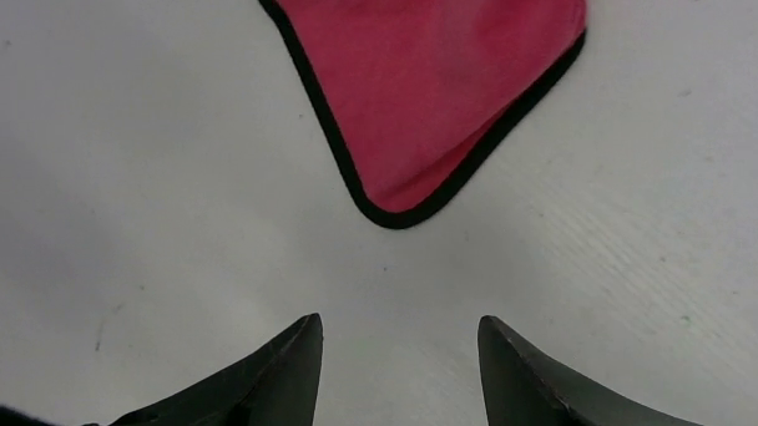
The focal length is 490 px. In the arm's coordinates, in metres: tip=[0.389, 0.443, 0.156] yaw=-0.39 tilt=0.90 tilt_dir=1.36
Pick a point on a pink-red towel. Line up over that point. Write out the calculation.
Pink-red towel: at (423, 56)
Going straight down, the gripper lands at: (452, 300)
Offset right in the picture ≈ -0.014 m
Offset up in the picture ≈ 0.133 m
Picture right, in the arm's axes = (cos(yaw), sin(yaw)) = (cos(-0.39), sin(-0.39)) = (0.925, -0.380)
Picture up, in the arm's axes = (-sin(yaw), cos(yaw)) = (0.380, 0.925)
Move = offset right × picture right + offset up × picture up = -0.014 × (0.925, -0.380) + 0.133 × (0.380, 0.925) = (0.038, 0.128) m
Goal = tip + move = (0.389, 0.443) + (0.038, 0.128) = (0.427, 0.571) m
Length of the move = √(0.038² + 0.128²) = 0.134 m
Lined up already (within 0.02 m)? 0.134 ≥ 0.02, so no
